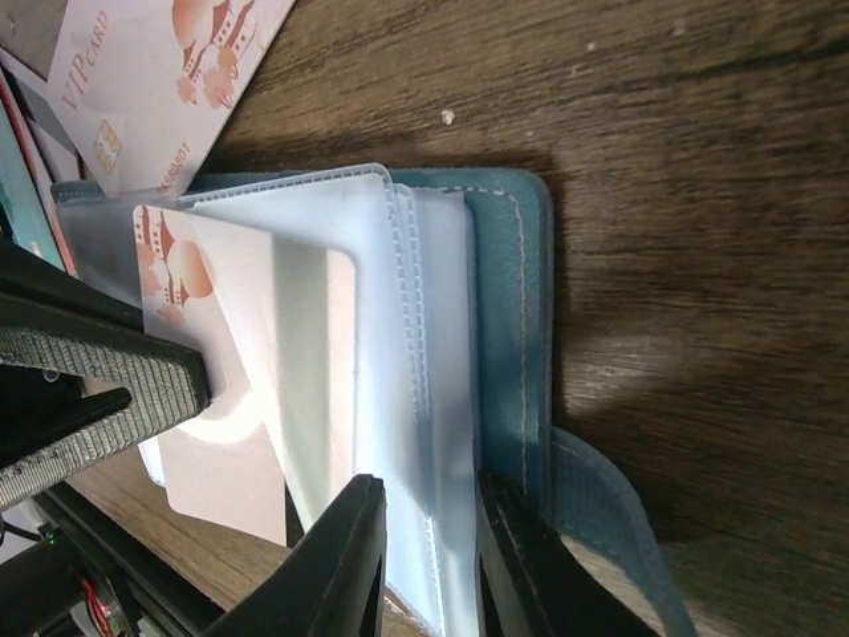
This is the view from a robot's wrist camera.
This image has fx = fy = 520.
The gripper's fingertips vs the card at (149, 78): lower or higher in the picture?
Lower.
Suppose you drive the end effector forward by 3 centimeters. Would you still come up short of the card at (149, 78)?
Yes.
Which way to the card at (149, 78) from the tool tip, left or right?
Left.
